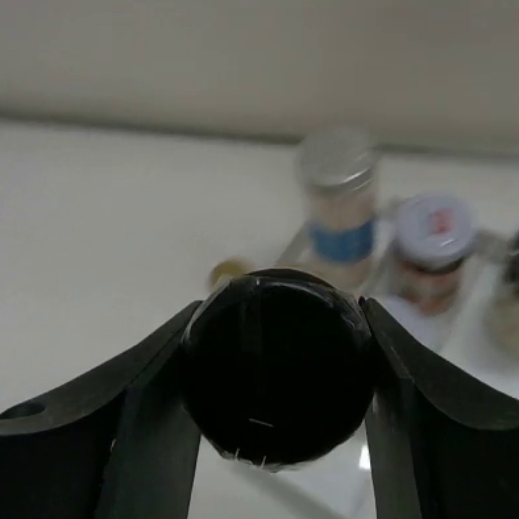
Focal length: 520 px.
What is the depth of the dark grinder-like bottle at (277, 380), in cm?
11.0
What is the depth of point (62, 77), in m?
0.59
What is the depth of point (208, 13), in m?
0.49
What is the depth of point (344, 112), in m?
0.56
